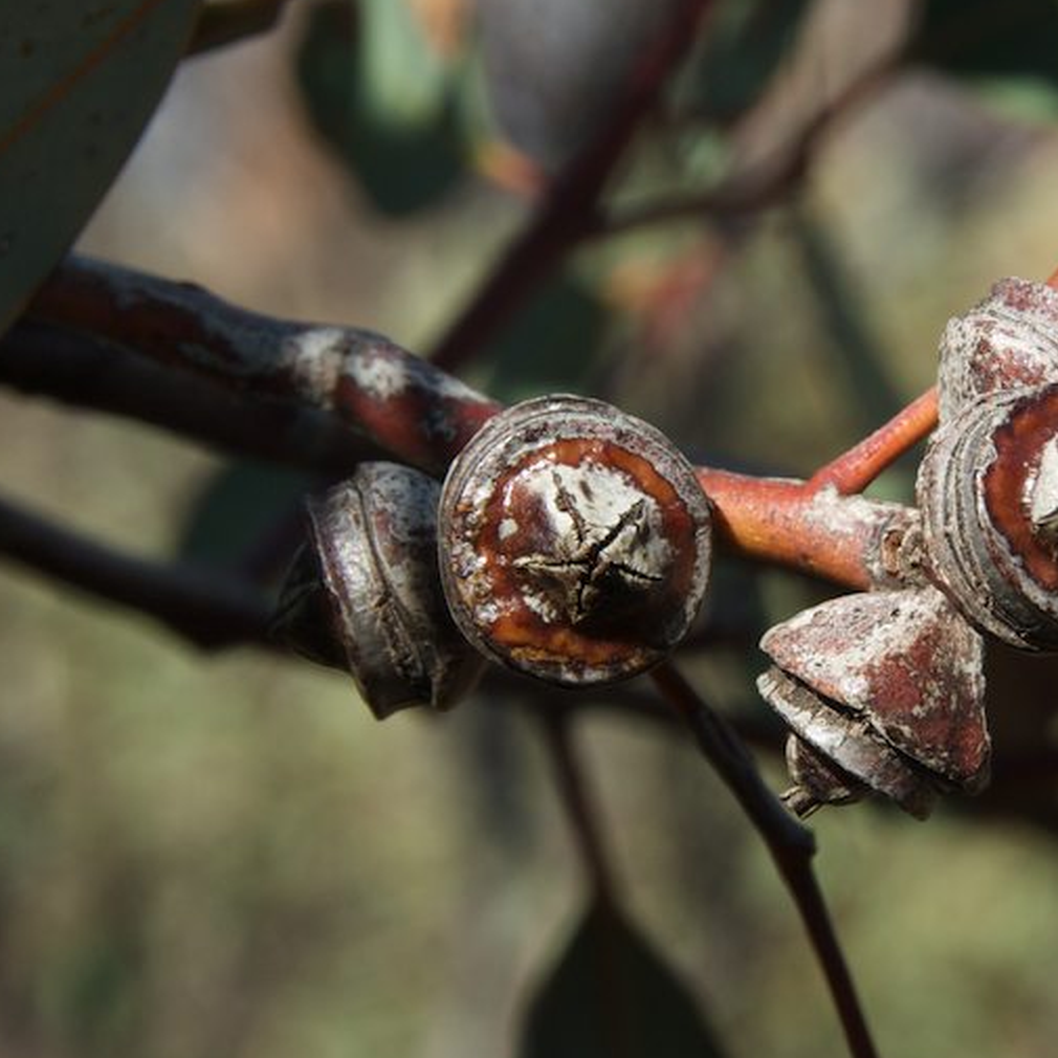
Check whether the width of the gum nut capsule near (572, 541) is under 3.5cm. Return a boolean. True
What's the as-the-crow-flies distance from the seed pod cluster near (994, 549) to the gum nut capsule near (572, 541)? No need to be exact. Around 2cm
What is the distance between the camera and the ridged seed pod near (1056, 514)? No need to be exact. Around 14cm
